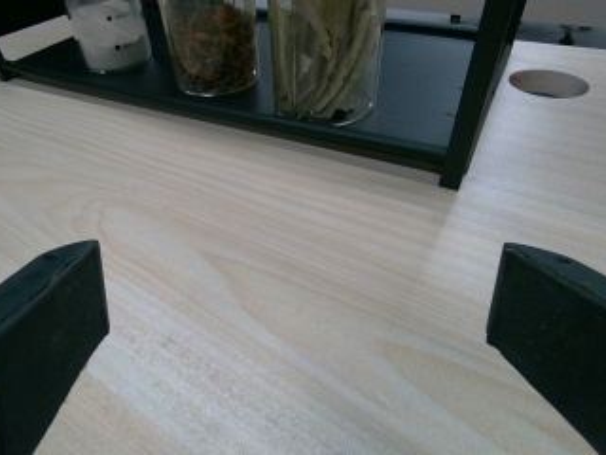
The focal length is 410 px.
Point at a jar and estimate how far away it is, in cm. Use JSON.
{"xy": [326, 31], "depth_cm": 21.4}
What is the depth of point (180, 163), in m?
0.247
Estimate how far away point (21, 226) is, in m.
0.215
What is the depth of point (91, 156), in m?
0.263
